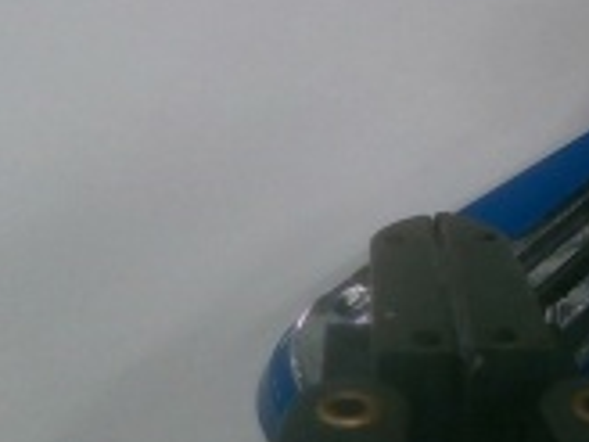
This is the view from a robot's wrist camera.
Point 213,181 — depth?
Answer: 6.7 in.
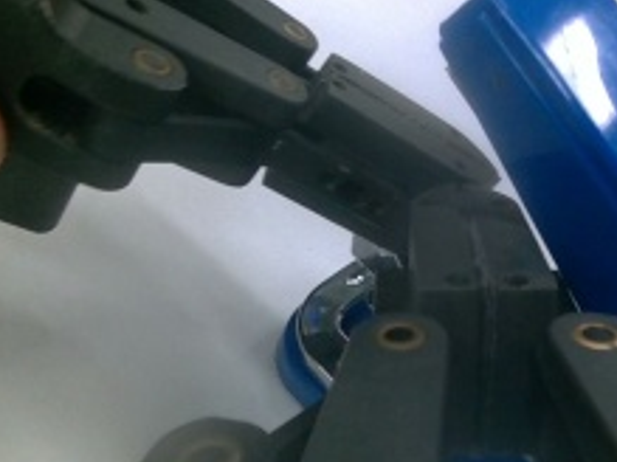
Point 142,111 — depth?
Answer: 3.3 in.
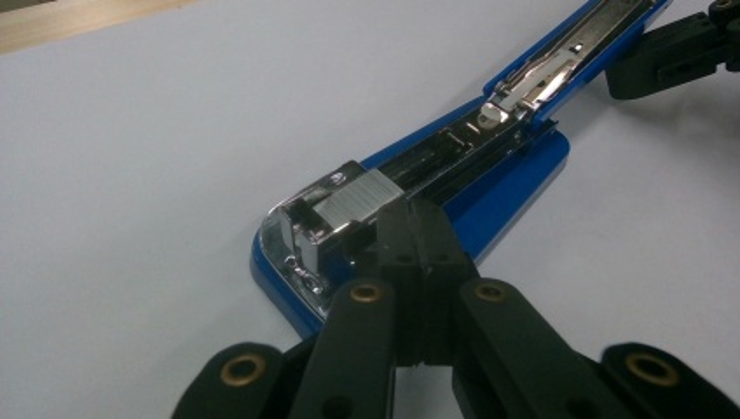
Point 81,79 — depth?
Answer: 7.0 in.
